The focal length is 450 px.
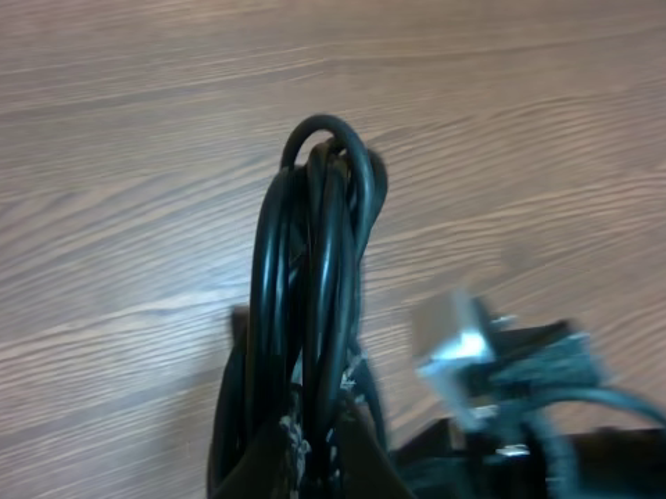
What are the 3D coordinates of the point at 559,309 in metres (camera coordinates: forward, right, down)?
(0.508, 0.254, 0.068)

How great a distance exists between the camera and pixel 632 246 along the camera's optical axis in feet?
1.846

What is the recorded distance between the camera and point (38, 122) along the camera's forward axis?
0.418 meters

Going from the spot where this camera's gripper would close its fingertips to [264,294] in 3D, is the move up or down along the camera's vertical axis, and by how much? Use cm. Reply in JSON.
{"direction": "up", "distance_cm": 2.5}

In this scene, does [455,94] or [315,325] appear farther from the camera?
[455,94]

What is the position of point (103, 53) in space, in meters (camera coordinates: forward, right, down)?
(0.454, -0.235, -0.201)

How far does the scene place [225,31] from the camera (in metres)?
0.498

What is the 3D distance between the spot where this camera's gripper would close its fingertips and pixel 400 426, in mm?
363

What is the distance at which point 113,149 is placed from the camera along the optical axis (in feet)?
1.409

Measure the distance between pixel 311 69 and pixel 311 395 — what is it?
1.606ft

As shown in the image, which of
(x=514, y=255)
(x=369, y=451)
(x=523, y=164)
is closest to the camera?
(x=369, y=451)

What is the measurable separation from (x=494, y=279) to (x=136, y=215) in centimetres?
37.5

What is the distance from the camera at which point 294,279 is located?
95 millimetres

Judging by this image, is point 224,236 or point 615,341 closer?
point 224,236

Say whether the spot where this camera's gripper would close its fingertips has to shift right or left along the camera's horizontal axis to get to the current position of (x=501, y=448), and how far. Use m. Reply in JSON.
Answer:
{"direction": "right", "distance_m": 0.069}

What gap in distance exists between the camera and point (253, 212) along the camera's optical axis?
0.448 m

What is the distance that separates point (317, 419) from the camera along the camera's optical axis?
0.080 metres

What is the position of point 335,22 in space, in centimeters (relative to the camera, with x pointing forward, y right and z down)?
(54.1, 0.2, -27.3)

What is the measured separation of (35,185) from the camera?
0.402 meters

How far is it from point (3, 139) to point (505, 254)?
1.706ft

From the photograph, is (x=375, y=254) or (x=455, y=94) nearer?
(x=375, y=254)

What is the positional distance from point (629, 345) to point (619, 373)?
0.037m

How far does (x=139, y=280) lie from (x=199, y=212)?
0.084 metres

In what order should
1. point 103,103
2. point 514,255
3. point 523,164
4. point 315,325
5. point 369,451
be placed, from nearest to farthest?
1. point 369,451
2. point 315,325
3. point 103,103
4. point 514,255
5. point 523,164

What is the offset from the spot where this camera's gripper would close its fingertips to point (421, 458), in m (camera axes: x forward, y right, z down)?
(0.102, 0.041, 0.058)

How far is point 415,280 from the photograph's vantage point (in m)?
0.473

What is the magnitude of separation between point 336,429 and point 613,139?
26.68 inches
